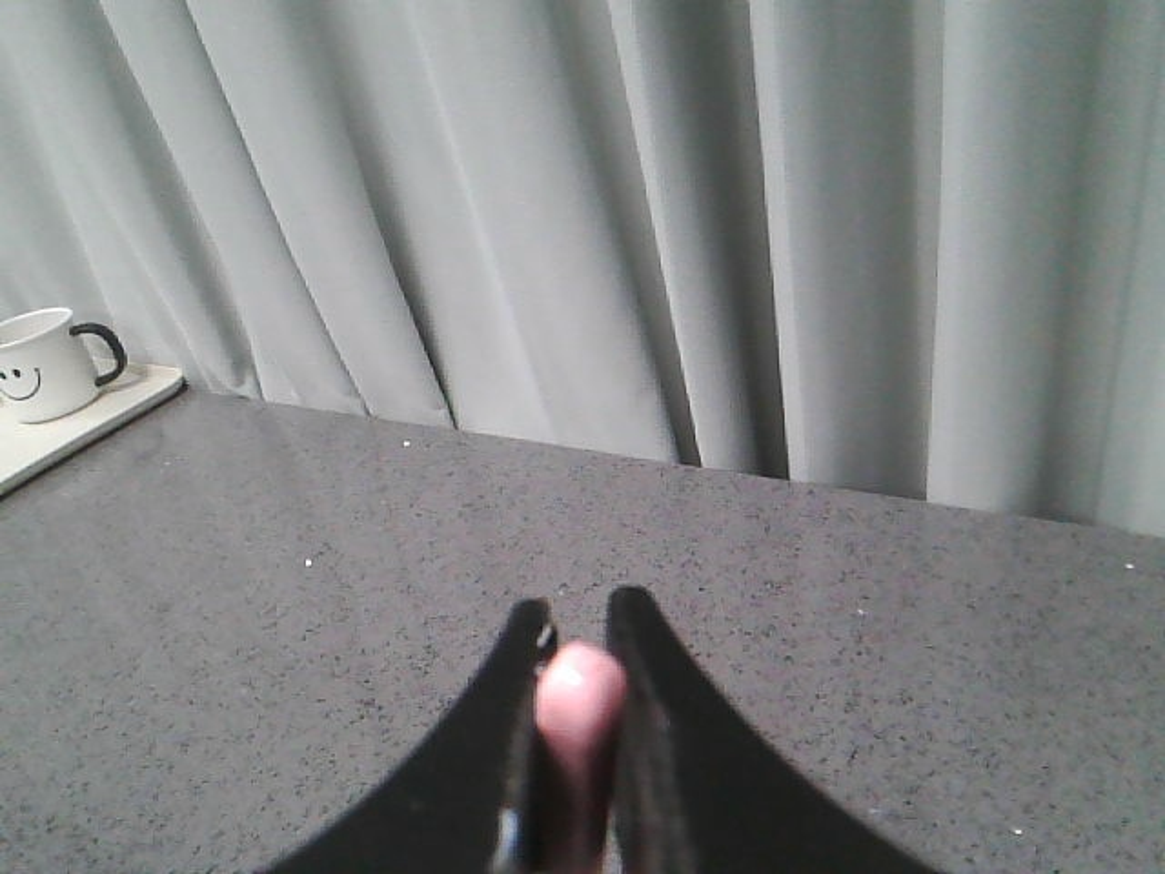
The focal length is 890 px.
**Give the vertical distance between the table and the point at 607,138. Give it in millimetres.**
216

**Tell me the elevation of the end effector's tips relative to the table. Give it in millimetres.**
245

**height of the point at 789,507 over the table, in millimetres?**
0

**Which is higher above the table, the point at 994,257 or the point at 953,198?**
point at 953,198

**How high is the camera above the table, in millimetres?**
328

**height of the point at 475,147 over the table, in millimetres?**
223

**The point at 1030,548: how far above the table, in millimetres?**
0

